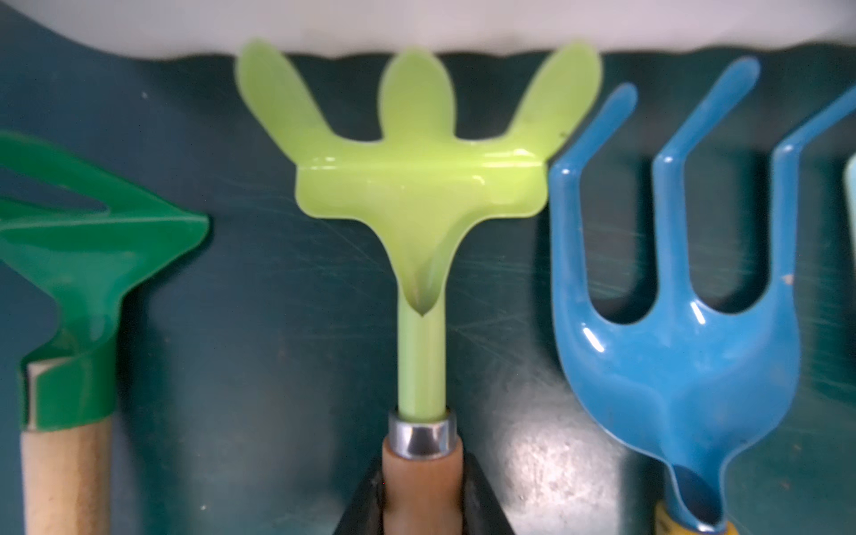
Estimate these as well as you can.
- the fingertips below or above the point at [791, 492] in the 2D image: above
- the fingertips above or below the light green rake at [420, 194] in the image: below
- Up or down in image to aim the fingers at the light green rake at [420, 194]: up
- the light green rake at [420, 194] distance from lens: 0.086 m
